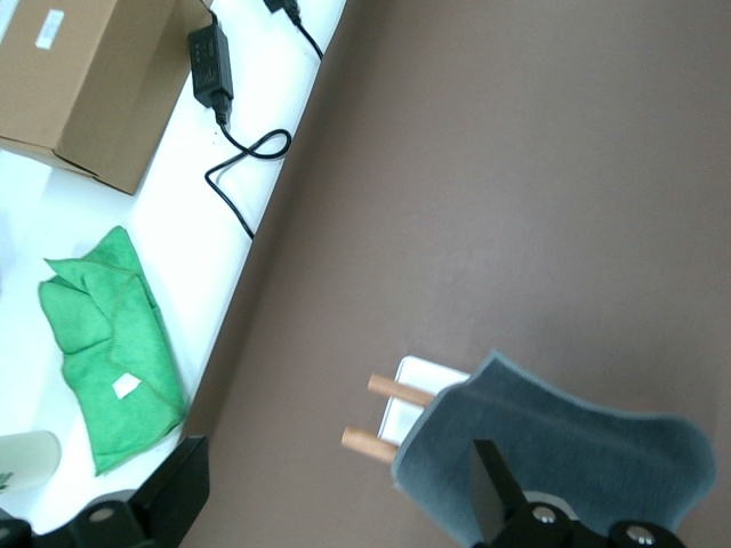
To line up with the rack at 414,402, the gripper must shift right.
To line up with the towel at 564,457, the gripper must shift right.
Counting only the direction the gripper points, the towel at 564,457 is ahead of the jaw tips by 14.1 cm.
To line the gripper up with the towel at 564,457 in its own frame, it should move 14.9 cm to the right and 7.7 cm down.
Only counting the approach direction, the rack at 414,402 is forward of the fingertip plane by 18.5 cm.
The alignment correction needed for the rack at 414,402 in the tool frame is 4.6 cm to the right and 5.3 cm down.
